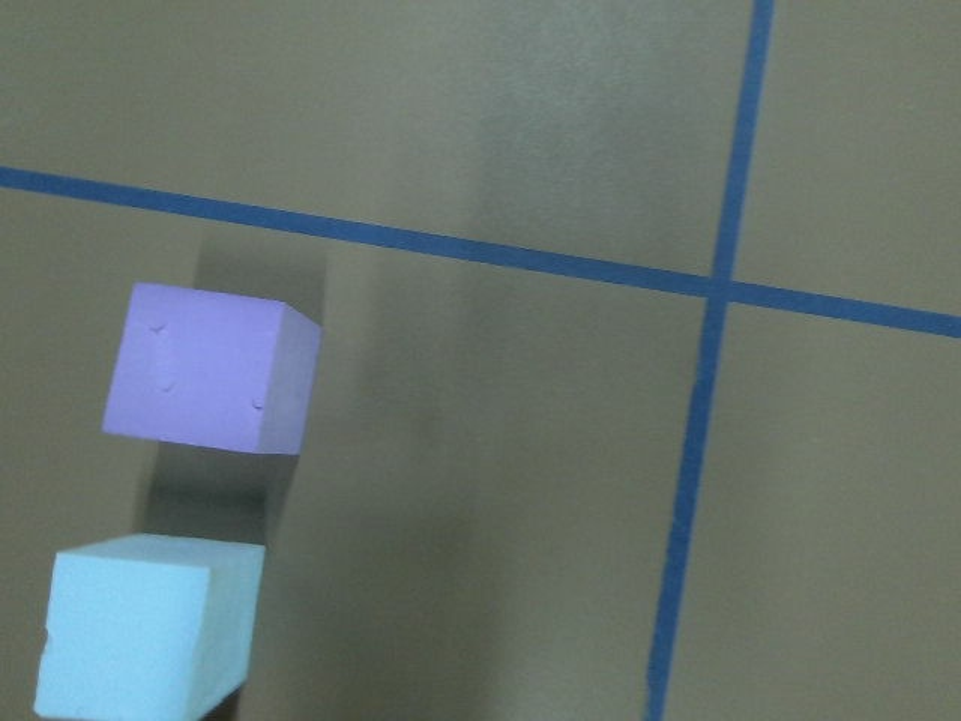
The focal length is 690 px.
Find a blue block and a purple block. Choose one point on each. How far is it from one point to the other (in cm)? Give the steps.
Blue block: pixel (152, 615), depth: about 24.8 cm
Purple block: pixel (215, 367), depth: about 27.6 cm
Offset in the image plane: about 8.9 cm
Depth offset = 27.6 - 24.8 = 2.8 cm
Total distance = sqrt(offset in the image plane^2 + depth offset^2) = sqrt(8.9^2 + 2.8^2) = 9.3 cm
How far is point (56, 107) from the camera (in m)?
0.36
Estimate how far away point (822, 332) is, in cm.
33.3
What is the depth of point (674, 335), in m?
0.33
